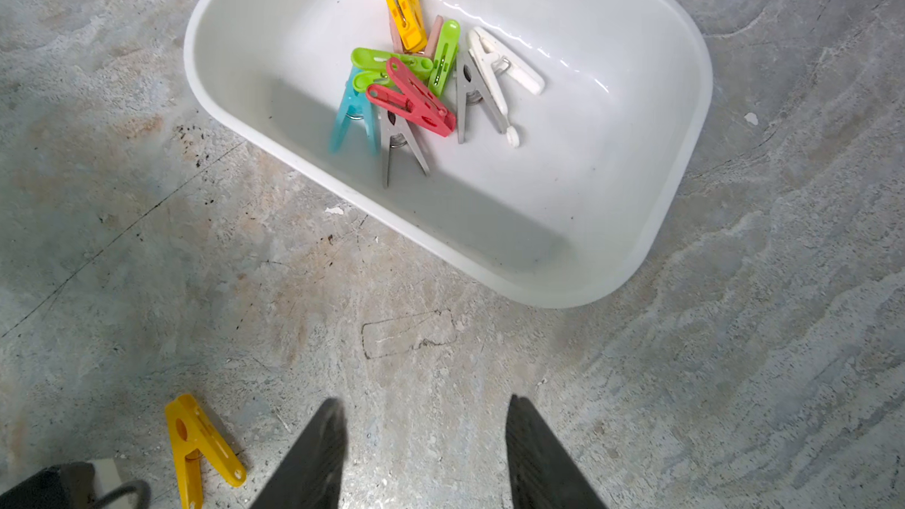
* **the white rounded-rectangular plastic storage box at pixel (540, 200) distance (gripper tips):** 17 cm.
